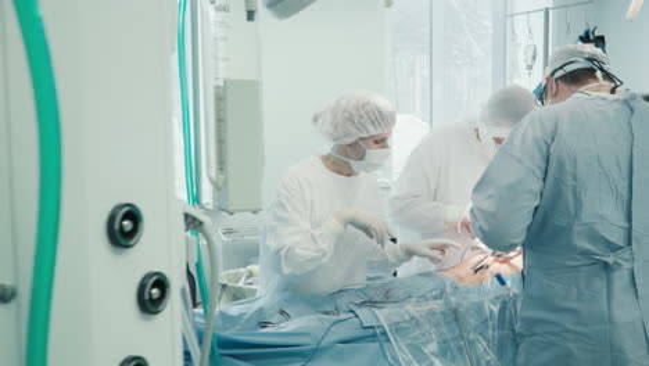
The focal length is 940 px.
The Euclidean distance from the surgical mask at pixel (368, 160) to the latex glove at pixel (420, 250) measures 1.1 feet.
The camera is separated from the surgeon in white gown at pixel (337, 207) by 10.3 feet.
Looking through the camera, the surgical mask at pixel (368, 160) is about 10.3 feet away.
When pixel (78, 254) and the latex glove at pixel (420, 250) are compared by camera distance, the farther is the latex glove at pixel (420, 250).
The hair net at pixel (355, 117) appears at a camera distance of 10.1 feet.
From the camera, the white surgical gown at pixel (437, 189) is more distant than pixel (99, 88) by 6.1 feet.
